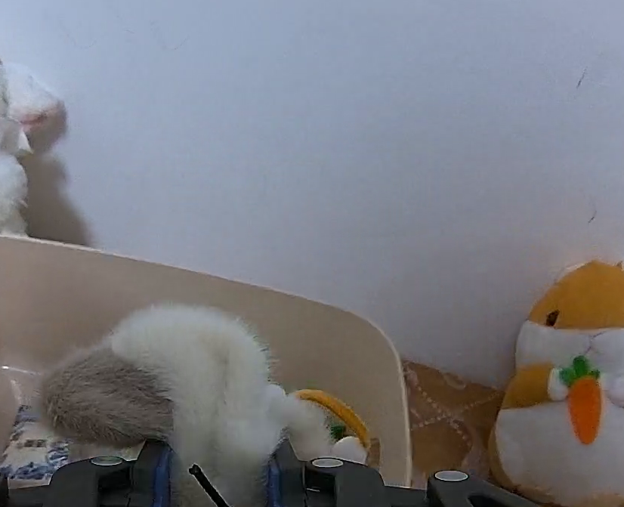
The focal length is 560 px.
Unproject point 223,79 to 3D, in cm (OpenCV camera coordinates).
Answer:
(-5.9, -12.3, 38.3)

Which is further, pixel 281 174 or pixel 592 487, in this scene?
pixel 281 174

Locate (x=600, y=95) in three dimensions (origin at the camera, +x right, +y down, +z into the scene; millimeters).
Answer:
(180, -98, 307)

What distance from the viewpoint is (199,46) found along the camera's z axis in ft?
1.216

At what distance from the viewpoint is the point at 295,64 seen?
36.8cm

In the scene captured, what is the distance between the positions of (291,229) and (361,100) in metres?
0.116

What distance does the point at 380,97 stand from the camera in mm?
368

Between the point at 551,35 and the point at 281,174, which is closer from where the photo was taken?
the point at 551,35

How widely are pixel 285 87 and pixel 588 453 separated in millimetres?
313

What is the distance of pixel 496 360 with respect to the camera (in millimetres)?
429

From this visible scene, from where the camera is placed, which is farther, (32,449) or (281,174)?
(281,174)

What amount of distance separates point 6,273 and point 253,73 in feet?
0.694

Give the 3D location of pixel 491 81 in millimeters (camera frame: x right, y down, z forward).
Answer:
(117, -110, 338)

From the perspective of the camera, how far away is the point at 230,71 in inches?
14.91

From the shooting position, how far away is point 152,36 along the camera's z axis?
1.214ft

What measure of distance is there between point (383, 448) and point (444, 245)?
17.3cm

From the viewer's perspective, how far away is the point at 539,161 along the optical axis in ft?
1.139

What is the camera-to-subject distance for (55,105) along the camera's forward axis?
390 mm

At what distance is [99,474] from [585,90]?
33.6cm

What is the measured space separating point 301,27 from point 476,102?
12.2 centimetres

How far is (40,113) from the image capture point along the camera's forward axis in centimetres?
37.9
